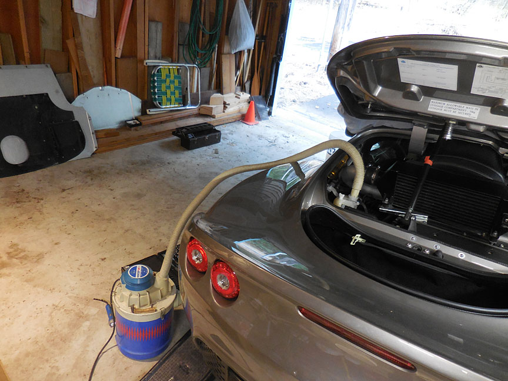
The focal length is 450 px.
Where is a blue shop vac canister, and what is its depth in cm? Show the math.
Location: (143, 313)
Edges: (142, 264), (143, 358)
Apparent size = sqrt((143 - 142)^2 + (358 - 264)^2) = 94 px
True size: about 39.1 cm
Distance = focal length * true size / apparent size = 450 * 39.1 / 94 = 187.2 cm
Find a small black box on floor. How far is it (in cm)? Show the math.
Location: (197, 136)
Edges: (173, 134), (220, 134)
Apparent size = 220 - 173 = 47 px
True size: about 45.1 cm
Distance = focal length * true size / apparent size = 450 * 45.1 / 47 = 431.8 cm
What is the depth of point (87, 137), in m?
3.748
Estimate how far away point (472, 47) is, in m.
1.390
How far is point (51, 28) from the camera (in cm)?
358.0
